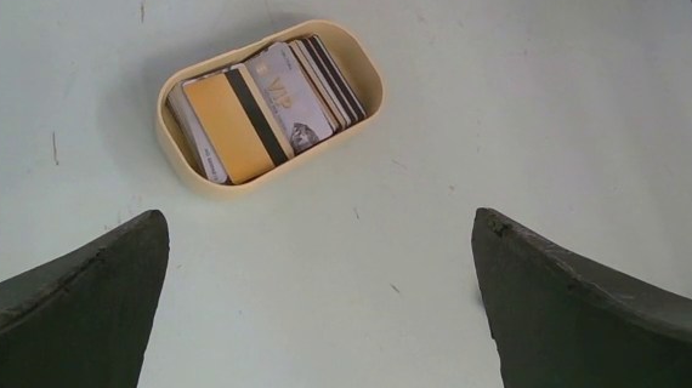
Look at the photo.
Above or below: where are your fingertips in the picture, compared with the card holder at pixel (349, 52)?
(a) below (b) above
(a)
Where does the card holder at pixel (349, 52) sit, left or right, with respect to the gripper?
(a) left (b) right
(b)
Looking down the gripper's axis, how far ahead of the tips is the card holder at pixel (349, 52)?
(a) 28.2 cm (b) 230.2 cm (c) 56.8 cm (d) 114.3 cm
(a)
